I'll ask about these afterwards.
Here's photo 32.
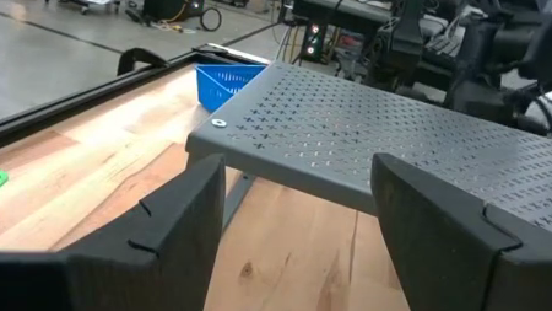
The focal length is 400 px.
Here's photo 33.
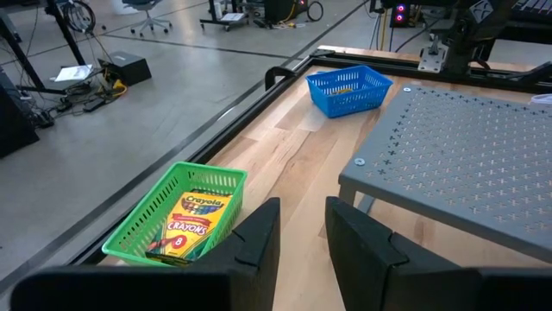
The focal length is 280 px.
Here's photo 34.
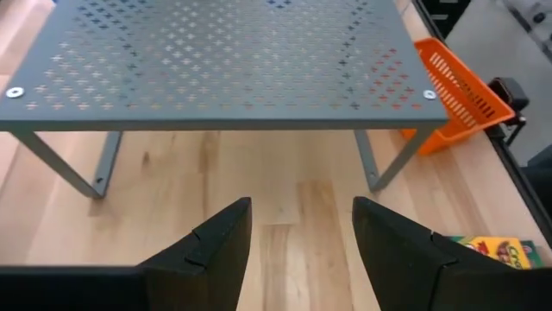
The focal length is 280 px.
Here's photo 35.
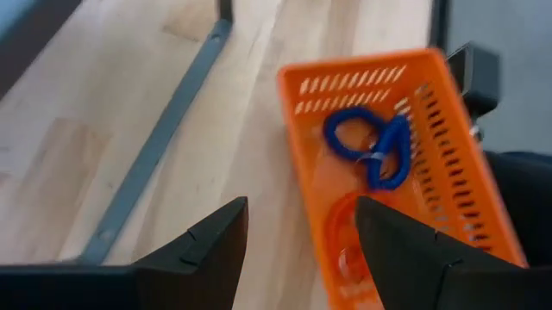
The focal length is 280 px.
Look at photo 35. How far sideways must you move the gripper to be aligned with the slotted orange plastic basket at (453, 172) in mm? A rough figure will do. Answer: 109 right
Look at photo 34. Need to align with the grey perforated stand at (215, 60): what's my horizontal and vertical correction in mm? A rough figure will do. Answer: 60 left; 53 up
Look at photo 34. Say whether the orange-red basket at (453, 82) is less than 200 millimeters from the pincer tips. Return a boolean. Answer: False
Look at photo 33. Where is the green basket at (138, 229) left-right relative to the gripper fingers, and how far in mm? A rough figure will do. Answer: 176 left
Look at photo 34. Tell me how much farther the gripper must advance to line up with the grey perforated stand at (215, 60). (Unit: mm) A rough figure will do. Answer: 136
